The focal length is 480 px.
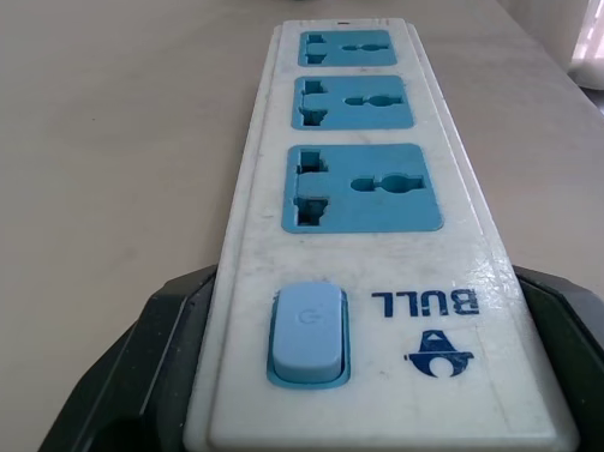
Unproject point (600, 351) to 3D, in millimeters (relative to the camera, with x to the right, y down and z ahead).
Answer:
(41, 17, 62)

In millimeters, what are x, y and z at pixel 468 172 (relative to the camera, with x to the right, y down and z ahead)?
(40, -13, 112)

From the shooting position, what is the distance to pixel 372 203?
4.05 inches

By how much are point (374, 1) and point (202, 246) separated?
0.240 m

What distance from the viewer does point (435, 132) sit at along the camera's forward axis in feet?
0.415

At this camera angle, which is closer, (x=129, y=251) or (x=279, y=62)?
(x=129, y=251)

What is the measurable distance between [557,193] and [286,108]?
92 millimetres

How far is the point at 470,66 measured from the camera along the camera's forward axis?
0.229 metres

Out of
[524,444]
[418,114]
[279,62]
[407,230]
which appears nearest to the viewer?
[524,444]

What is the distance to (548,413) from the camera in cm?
6.4

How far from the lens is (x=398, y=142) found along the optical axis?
0.402 ft

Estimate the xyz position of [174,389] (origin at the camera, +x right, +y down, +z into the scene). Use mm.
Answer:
(-18, 23, 66)

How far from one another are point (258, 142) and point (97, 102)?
121 millimetres

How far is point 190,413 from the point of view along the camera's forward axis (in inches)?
2.68

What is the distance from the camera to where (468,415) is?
0.213 ft

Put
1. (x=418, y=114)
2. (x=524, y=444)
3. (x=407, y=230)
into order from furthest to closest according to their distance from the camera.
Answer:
(x=418, y=114)
(x=407, y=230)
(x=524, y=444)

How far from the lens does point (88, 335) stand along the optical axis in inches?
4.59

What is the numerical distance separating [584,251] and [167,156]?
5.54 inches

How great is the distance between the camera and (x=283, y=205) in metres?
0.104

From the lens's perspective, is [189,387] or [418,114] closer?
[189,387]

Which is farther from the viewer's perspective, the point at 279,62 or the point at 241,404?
the point at 279,62

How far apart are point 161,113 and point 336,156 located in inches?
4.43

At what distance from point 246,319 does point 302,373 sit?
0.050 feet
